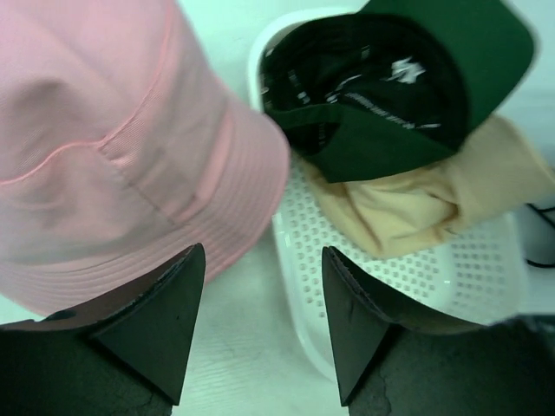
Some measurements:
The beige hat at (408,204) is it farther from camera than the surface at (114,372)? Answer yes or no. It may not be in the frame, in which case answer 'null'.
Yes

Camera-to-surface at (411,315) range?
7 centimetres

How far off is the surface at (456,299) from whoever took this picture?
38 centimetres

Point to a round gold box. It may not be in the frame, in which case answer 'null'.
null

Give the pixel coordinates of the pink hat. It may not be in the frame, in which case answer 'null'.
(105,130)

